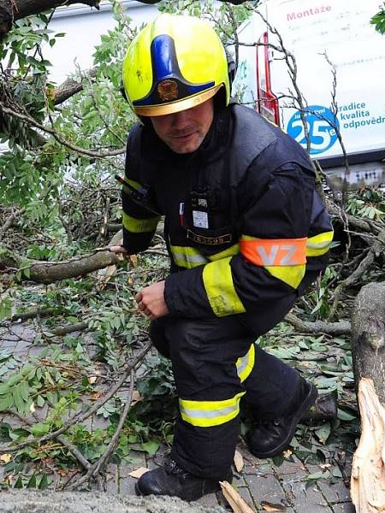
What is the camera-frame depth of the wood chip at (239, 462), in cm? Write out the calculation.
Edges: (237, 450), (239, 472)
Physical size parallel to the image plane: about 10.4 cm
Size in pixels = sqrt((239 - 237)^2 + (472 - 450)^2) = 22 px
Focal length: about 500 px
Depth = focal length * physical size / size in pixels = 500 * 10.4 / 22 = 236.4 cm
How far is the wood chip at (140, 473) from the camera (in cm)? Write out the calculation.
Edges: (130, 477), (147, 468)
Physical size parallel to the image plane: about 8.8 cm
Size in pixels = sqrt((147 - 130)^2 + (477 - 468)^2) = 19 px
Depth = focal length * physical size / size in pixels = 500 * 8.8 / 19 = 231.6 cm
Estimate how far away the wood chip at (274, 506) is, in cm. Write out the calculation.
Edges: (260, 504), (285, 509)
Physical size parallel to the image plane: about 10.4 cm
Size in pixels = sqrt((285 - 260)^2 + (509 - 504)^2) = 25 px
Depth = focal length * physical size / size in pixels = 500 * 10.4 / 25 = 208.0 cm
